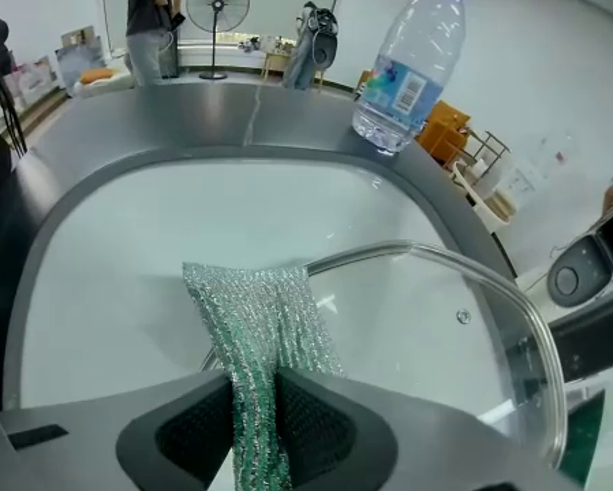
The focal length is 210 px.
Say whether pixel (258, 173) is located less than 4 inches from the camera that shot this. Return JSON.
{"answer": false}
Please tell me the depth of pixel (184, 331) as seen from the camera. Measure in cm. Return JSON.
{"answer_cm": 13.2}
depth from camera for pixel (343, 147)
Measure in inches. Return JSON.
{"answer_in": 7.8}
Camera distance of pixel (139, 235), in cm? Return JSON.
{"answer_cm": 12.2}
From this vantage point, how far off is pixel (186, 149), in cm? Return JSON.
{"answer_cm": 13.4}
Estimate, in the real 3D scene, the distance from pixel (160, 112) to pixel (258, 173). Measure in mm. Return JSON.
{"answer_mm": 123}
